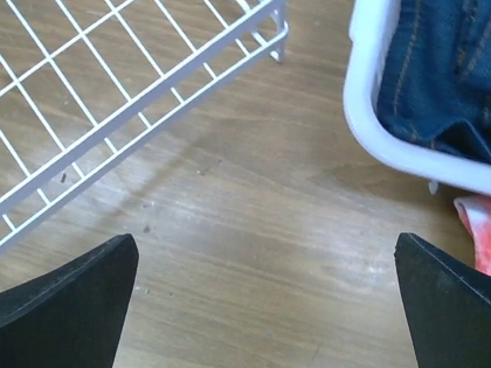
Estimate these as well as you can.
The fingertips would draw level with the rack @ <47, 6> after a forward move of 251 millimetres.
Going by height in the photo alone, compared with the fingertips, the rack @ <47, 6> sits higher.
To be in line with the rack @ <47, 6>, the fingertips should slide 173 millimetres left.
